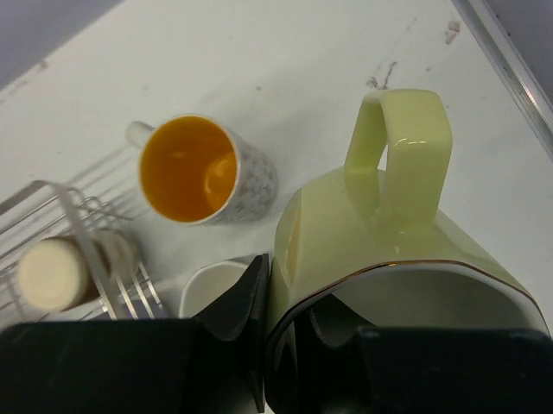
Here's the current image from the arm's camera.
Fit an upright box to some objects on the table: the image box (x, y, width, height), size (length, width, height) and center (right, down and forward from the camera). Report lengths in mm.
white cup: [125, 114, 152, 111]; [119, 78, 115]; [-55, -41, 324] mm
white patterned mug: [125, 114, 152, 111]; [111, 84, 123]; [-63, -27, 321] mm

